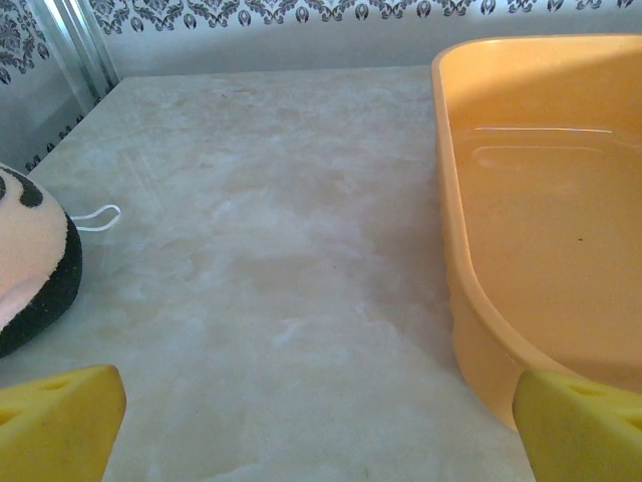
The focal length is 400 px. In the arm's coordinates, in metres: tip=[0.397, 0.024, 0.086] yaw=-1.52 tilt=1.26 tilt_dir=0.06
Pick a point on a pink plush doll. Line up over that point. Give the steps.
Pink plush doll: at (30, 272)
Where the gripper would land: (326, 481)
Error right in the picture: about -0.118 m
Error up in the picture: about 0.062 m
Picture right, in the arm's axes = (cos(yaw), sin(yaw)) = (cos(-1.52), sin(-1.52)) = (0.051, -0.999)
Picture up, in the arm's axes = (-sin(yaw), cos(yaw)) = (0.999, 0.051)
Move = error right * picture right + error up * picture up = -0.118 * (0.051, -0.999) + 0.062 * (0.999, 0.051) = (0.056, 0.121) m
Goal = tip + move = (0.397, 0.024) + (0.056, 0.121) = (0.453, 0.145) m
Distance to move = sqrt(0.056^2 + 0.121^2) = 0.133 m
Lined up before the move (within 0.02 m)? 0.133 >= 0.02, so no
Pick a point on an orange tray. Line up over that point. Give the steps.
Orange tray: at (542, 231)
Where the gripper would land: (326, 481)
Error right in the picture: about 0.122 m
Error up in the picture: about 0.118 m
Picture right, in the arm's axes = (cos(yaw), sin(yaw)) = (cos(-1.52), sin(-1.52)) = (0.051, -0.999)
Picture up, in the arm's axes = (-sin(yaw), cos(yaw)) = (0.999, 0.051)
Move = error right * picture right + error up * picture up = 0.122 * (0.051, -0.999) + 0.118 * (0.999, 0.051) = (0.124, -0.116) m
Goal = tip + move = (0.397, 0.024) + (0.124, -0.116) = (0.521, -0.092) m
Distance to move = sqrt(0.124^2 + (-0.116)^2) = 0.170 m
Lined up before the move (within 0.02 m)? 0.170 >= 0.02, so no
